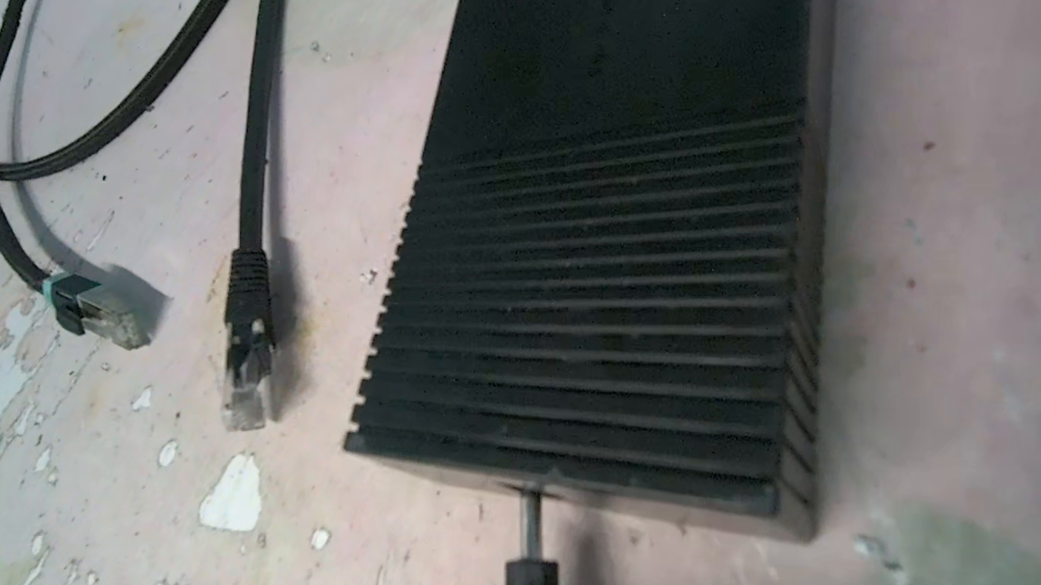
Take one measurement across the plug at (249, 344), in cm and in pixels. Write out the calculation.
Real span ≈ 4.3 cm
Opposite edges: (247, 430), (252, 249)
Span in the image = sqrt((252 - 247)^2 + (430 - 249)^2) = 181 px
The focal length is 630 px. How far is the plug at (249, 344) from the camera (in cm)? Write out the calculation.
Depth = focal length * real span / span in the image = 630 * 4.3 / 181 = 15.0 cm
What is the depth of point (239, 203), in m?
0.190
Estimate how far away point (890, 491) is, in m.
0.087
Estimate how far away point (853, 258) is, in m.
0.099
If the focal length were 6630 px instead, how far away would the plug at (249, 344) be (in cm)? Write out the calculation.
Depth = focal length * real span / span in the image = 6630 * 4.3 / 181 = 157.5 cm
